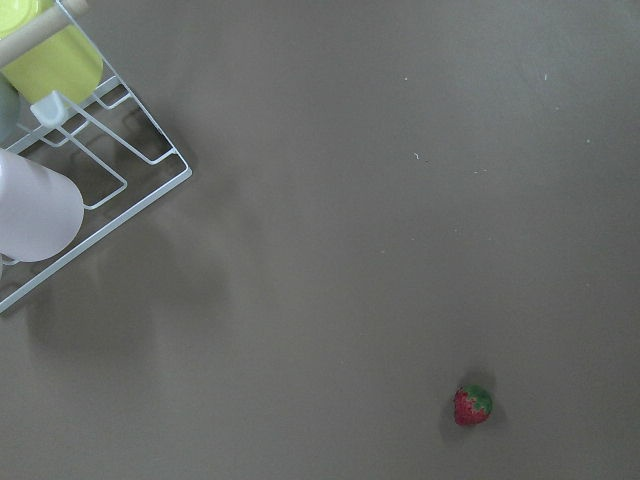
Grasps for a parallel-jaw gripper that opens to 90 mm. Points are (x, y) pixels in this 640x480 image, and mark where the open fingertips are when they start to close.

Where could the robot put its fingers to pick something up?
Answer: [[460, 436], [478, 373]]

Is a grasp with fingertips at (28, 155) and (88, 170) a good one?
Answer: No

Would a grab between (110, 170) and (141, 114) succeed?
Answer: No

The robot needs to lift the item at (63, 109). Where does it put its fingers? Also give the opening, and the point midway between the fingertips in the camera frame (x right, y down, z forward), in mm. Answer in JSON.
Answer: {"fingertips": [[27, 122], [116, 119]], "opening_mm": 65, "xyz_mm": [-180, -88, 336]}

